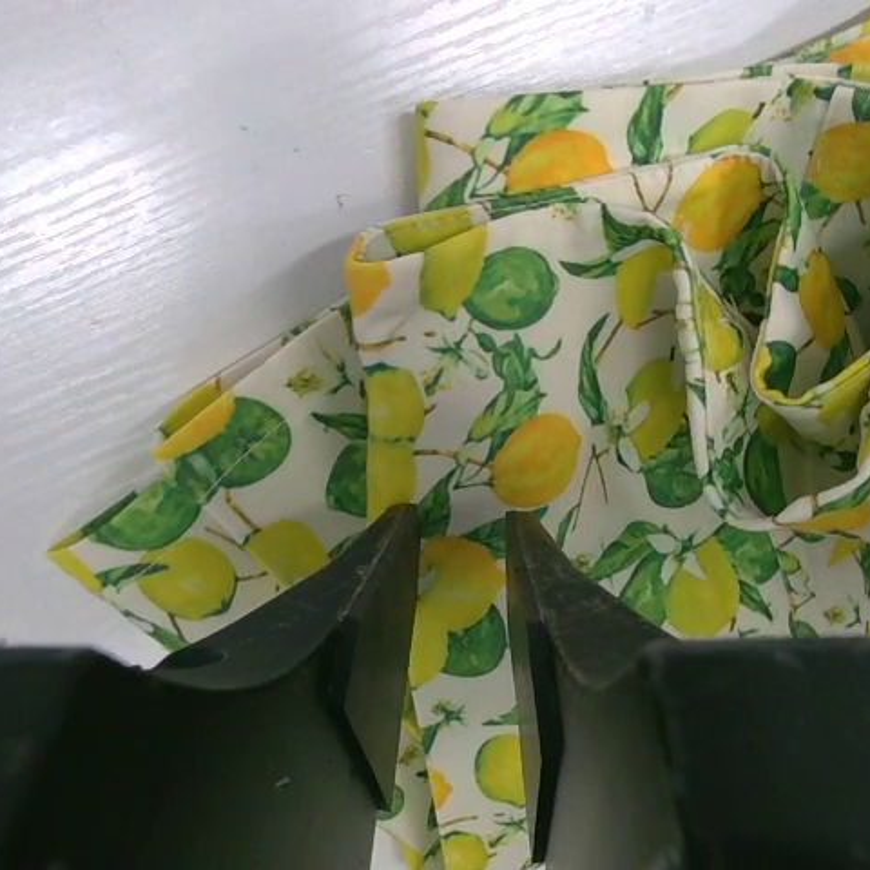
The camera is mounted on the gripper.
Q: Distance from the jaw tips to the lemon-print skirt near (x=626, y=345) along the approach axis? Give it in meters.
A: 0.032 m.
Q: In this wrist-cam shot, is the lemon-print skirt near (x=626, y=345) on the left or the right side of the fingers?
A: Right.
